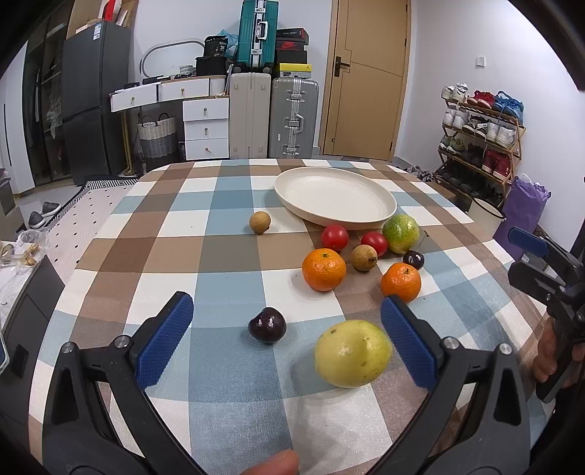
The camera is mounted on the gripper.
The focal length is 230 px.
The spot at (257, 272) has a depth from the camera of 25.3 centimetres.
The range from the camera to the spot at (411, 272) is 20.5 centimetres.
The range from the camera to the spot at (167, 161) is 202.8 centimetres.
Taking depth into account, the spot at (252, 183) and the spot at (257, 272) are 25.2 centimetres apart.
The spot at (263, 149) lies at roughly 216.5 centimetres from the camera.
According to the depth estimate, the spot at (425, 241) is 32.8 centimetres from the camera.
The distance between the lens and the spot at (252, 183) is 45.7 centimetres.
